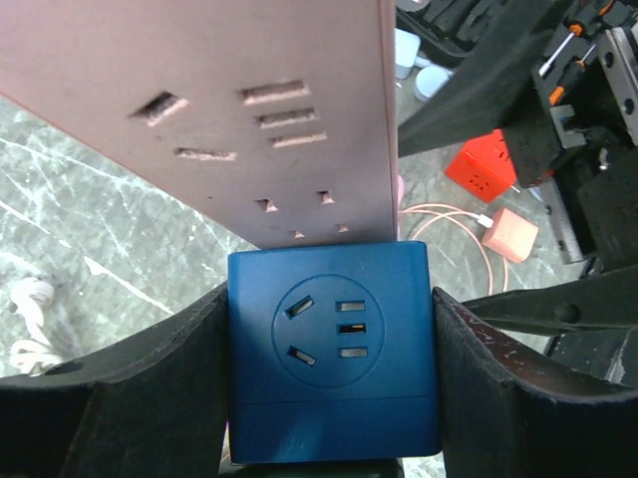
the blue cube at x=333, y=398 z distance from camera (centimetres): 11.4
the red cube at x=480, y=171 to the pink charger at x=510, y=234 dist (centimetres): 7.0
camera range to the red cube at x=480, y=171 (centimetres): 41.3
